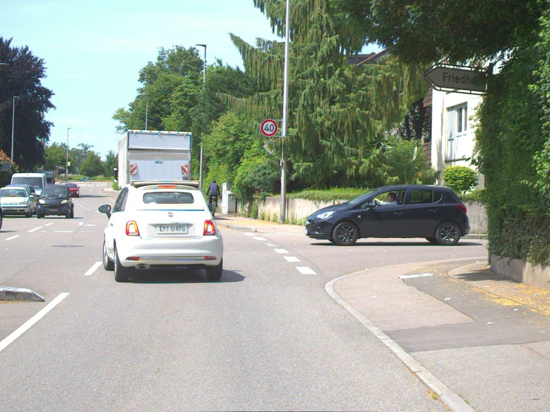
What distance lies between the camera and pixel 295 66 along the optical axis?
1789 inches

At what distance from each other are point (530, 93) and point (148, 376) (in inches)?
288

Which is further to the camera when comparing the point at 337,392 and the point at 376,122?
the point at 376,122

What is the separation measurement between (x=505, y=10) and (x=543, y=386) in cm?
776

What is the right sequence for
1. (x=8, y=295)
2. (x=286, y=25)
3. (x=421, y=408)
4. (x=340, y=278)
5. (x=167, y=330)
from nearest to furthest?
(x=421, y=408) < (x=167, y=330) < (x=8, y=295) < (x=340, y=278) < (x=286, y=25)

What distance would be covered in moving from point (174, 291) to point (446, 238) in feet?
44.2

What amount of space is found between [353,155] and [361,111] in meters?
2.59

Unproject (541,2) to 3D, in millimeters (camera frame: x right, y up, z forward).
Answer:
(3207, 2437, 14192)

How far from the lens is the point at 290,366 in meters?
9.69

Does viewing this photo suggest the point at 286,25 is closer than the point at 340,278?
No

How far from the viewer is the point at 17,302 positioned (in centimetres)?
1455

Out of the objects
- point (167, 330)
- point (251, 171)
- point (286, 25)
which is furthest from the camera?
point (251, 171)

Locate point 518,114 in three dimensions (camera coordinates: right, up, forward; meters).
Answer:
(3.14, 1.18, 15.21)

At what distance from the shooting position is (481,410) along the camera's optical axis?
7738 millimetres

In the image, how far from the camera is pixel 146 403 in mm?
8051

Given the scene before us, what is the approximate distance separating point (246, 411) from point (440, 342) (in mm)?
3546

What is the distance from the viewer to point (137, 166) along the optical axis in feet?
152

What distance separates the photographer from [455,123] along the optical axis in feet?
156

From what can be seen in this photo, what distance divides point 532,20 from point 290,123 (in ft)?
99.0

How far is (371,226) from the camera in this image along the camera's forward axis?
93.3 feet

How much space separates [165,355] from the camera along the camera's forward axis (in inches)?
406

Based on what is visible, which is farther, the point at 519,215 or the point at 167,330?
the point at 519,215

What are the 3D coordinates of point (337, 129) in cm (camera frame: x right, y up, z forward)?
(225, 273, 4254)
